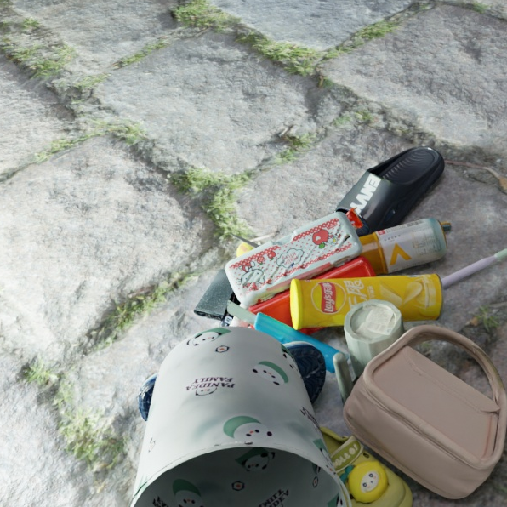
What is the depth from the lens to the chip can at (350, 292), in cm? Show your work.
Edges: (289, 305), (442, 298)
Real span across the line of sight ≈ 21.9 cm
Span in the image = √((442 − 289)² + (305 − 298)²) = 153 px
Focal length ≈ 780 px
Depth = focal length × real span ÷ span in the image = 780 × 21.9 ÷ 153 = 111.6 cm
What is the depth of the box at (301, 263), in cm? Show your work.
Edges: (231, 286), (361, 224)
Real span across the line of sight ≈ 21.3 cm
Span in the image = √((361 − 231)² + (286 − 224)²) = 144 px
Depth = focal length × real span ÷ span in the image = 780 × 21.3 ÷ 144 = 115.4 cm
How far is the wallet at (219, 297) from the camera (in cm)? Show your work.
Edges: (223, 269), (196, 314)
Real span across the line of sight ≈ 8.4 cm
Span in the image = √((223 − 196)² + (314 − 269)²) = 52 px
Depth = focal length × real span ÷ span in the image = 780 × 8.4 ÷ 52 = 126.0 cm
